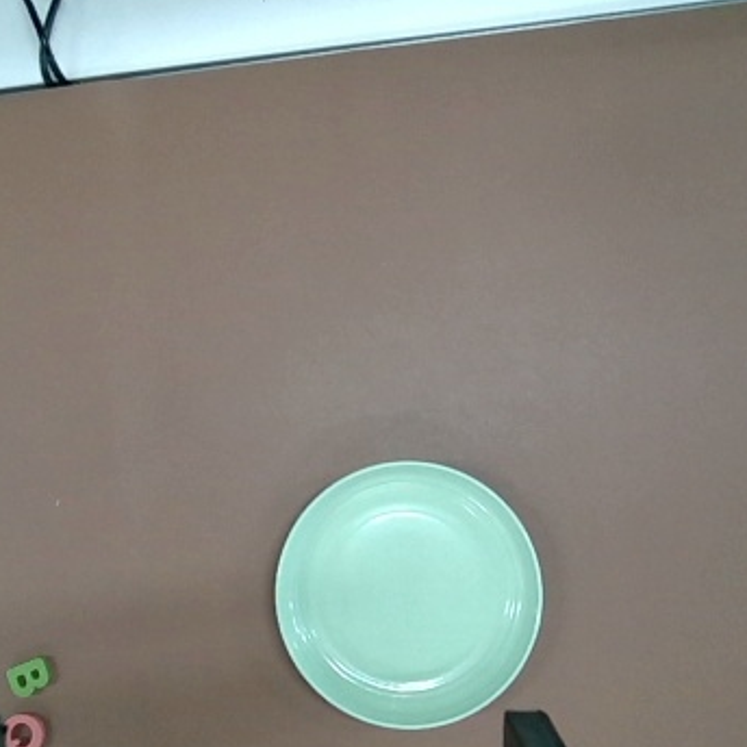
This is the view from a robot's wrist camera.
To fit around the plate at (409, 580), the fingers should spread 19.7cm.
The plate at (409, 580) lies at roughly 64.4cm from the camera.
